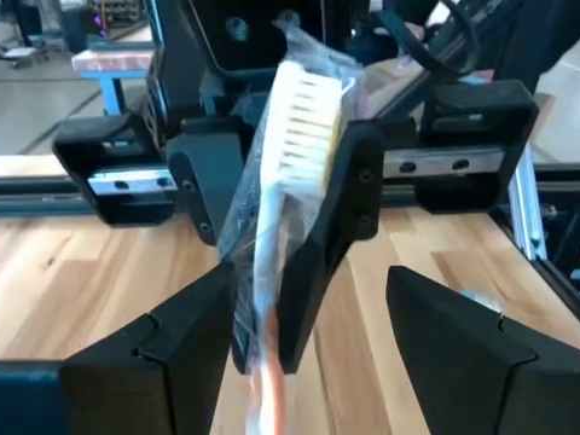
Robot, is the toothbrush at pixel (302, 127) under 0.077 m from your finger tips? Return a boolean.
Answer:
true
